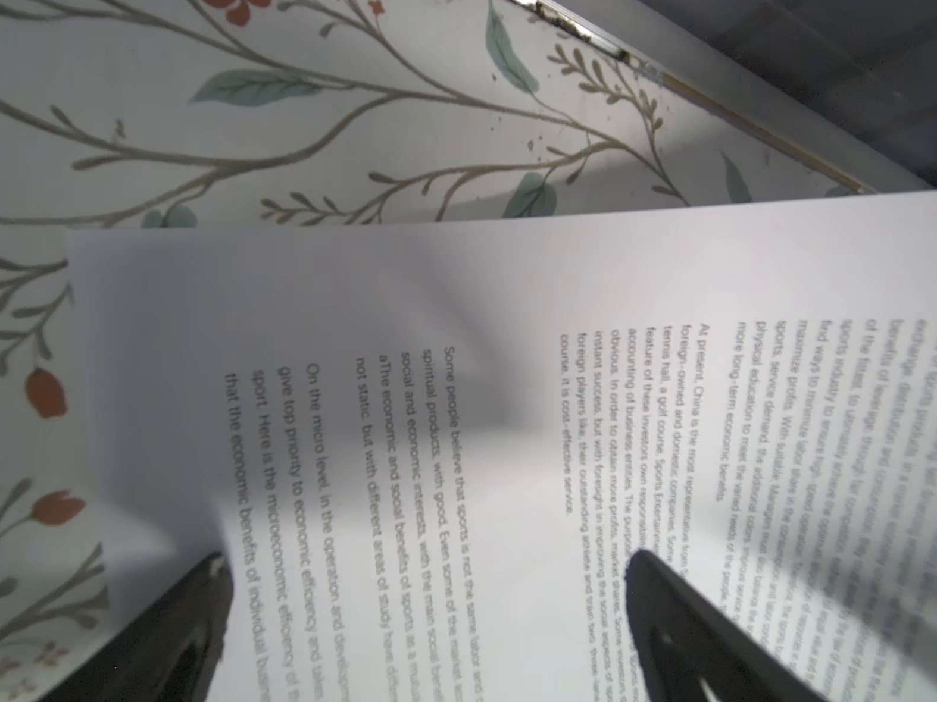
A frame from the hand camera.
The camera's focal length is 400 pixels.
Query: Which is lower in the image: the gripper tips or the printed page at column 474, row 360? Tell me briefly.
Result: In the image, the gripper tips appear lower than the printed page at column 474, row 360.
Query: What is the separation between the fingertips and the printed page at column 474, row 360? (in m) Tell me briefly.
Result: roughly 0.052 metres
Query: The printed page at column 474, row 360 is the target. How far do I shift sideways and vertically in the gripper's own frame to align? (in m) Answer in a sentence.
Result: The gripper should go 0.014 metres to the right and 0.033 metres up.
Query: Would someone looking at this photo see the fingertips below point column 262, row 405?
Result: Yes.
